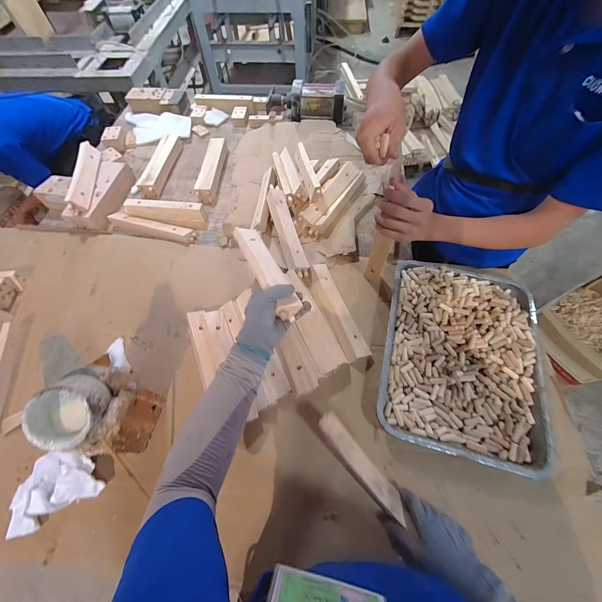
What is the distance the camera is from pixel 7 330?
58.5 cm

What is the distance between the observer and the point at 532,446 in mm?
464

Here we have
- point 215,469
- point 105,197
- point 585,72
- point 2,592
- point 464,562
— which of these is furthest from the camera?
point 2,592

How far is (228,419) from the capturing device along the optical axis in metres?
0.34

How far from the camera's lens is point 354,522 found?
432 millimetres

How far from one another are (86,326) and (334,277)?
583 mm

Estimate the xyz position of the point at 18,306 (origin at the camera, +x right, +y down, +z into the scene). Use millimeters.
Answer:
(-666, 13, 639)

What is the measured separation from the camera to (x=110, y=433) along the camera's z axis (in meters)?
0.40

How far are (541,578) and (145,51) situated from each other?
245.0cm

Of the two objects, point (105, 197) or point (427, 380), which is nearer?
point (427, 380)

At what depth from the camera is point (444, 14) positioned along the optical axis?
49.1 centimetres

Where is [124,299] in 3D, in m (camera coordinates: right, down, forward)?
(-0.424, -0.003, 0.649)

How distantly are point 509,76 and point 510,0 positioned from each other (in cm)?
10.7

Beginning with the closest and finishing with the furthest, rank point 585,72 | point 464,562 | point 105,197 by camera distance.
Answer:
point 464,562 < point 585,72 < point 105,197

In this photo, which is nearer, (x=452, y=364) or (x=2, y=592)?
(x=452, y=364)

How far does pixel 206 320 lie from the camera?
584mm

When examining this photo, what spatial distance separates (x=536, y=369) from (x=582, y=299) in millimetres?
1126

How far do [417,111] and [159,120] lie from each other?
1.89m

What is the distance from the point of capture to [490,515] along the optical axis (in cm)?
43.9

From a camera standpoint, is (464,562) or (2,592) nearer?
(464,562)

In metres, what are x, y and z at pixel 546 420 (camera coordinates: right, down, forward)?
(0.422, 0.205, 0.465)

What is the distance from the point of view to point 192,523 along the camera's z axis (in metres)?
0.25

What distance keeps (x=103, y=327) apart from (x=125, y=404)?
0.29m
